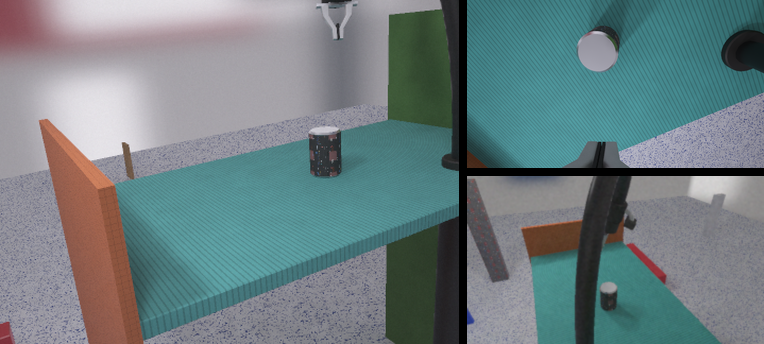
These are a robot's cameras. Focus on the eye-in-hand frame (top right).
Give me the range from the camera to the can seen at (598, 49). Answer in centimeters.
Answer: 29.7 cm
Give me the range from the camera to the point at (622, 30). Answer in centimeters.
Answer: 38.9 cm
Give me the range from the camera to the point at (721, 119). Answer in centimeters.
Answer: 155.0 cm
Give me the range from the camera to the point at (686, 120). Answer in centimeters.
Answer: 47.5 cm
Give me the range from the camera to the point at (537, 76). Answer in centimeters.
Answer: 44.3 cm
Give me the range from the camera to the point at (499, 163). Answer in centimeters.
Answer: 57.7 cm
